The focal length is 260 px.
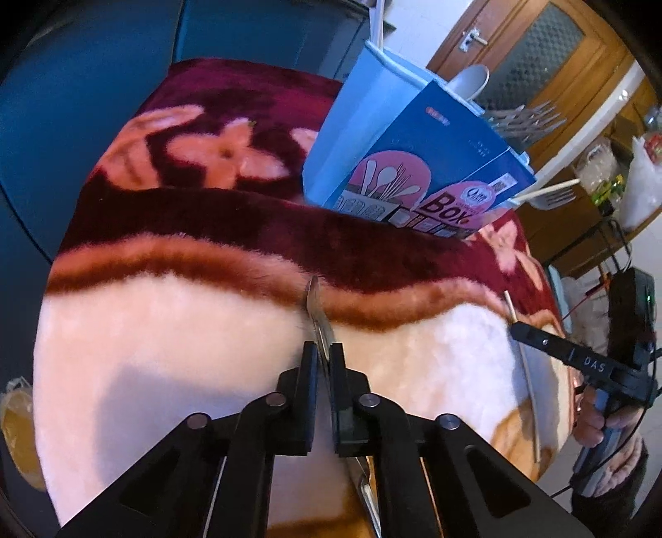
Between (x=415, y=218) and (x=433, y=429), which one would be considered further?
(x=415, y=218)

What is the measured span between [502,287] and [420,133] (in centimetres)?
19.7

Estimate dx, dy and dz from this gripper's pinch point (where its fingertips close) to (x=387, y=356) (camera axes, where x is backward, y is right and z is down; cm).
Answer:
(-1.1, 3.6, 0.8)

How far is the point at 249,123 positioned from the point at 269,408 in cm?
22.8

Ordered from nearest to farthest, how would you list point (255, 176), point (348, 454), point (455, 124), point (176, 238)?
point (348, 454), point (455, 124), point (176, 238), point (255, 176)

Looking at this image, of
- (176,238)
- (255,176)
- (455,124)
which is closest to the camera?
(455,124)

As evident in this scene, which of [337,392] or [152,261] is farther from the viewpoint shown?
[152,261]

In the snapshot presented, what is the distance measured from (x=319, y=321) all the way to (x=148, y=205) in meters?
0.127

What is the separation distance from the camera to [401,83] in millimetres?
89

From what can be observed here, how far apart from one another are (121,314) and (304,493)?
0.126m

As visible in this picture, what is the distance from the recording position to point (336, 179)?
0.509 feet

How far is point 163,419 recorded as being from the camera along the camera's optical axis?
0.284 feet

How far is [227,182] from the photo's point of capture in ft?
0.570

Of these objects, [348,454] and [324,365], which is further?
[324,365]

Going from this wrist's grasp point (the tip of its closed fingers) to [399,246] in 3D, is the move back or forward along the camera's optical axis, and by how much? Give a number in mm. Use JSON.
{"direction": "forward", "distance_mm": 56}

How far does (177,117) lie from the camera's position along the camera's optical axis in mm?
167

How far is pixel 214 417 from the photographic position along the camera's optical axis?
9.7 centimetres

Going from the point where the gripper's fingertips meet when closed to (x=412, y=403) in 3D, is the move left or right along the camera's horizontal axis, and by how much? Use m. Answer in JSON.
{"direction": "right", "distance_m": 0.052}

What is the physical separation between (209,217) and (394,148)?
0.375 feet

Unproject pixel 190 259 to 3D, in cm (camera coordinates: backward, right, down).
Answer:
(-12.3, -7.2, -1.3)

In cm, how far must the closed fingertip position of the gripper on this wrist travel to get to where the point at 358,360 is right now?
2.0

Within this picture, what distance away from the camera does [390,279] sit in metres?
0.166

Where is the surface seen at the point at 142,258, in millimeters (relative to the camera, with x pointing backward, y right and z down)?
(-113, -100, -14)

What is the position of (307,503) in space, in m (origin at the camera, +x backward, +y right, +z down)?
(-0.090, -0.009, 0.107)

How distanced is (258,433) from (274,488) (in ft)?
0.198

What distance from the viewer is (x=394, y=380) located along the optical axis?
137 mm

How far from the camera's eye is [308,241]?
0.507 ft
